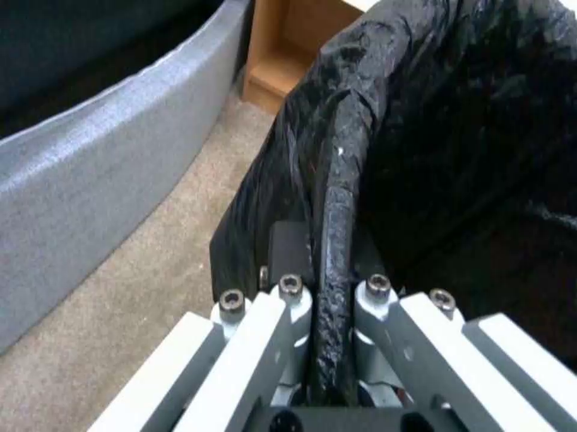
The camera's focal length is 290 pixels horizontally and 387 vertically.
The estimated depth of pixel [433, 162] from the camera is 20 cm.
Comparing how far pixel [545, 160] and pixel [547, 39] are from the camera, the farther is pixel [545, 160].
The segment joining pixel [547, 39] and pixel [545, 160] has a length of 5 cm.
